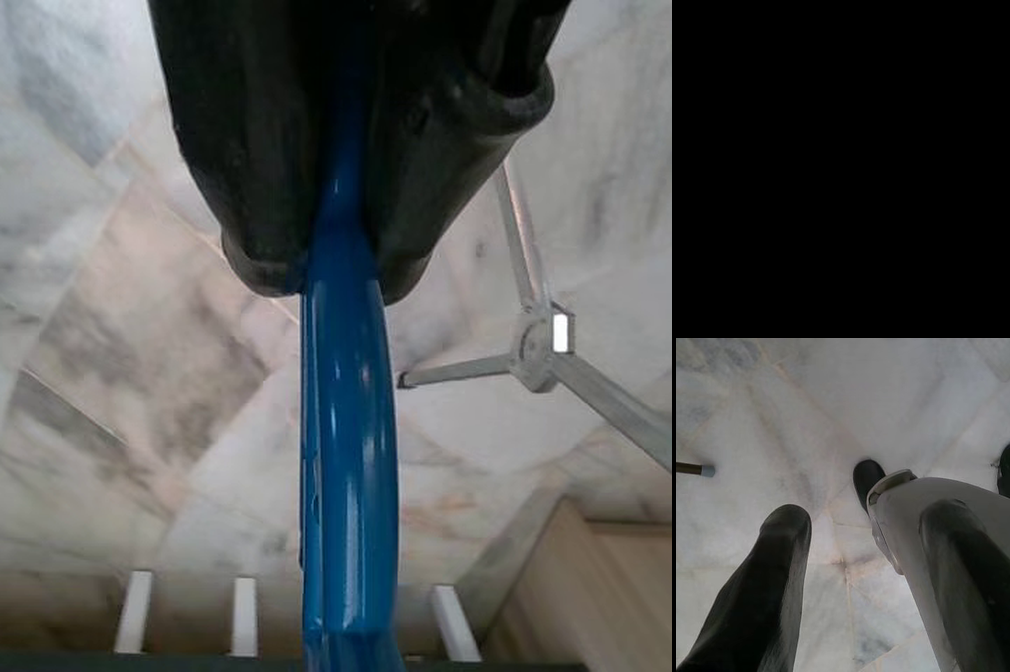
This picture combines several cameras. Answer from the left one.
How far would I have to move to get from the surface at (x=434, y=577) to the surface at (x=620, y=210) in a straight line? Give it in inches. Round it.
30in

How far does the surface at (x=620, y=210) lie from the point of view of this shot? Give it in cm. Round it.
81cm

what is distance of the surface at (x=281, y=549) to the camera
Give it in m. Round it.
1.05m

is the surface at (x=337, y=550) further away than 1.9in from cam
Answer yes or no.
yes

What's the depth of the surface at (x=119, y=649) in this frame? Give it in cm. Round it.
88cm

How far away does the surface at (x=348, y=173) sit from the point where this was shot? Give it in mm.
71mm

